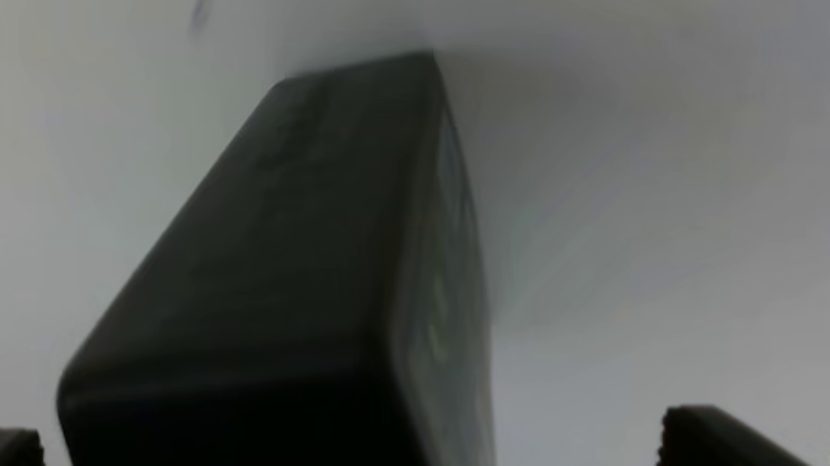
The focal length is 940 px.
> From the tips of the fingers, how far is it to the bottle @ (305, 325)?
(a) 5.8cm
(b) 4.2cm
(b) 4.2cm
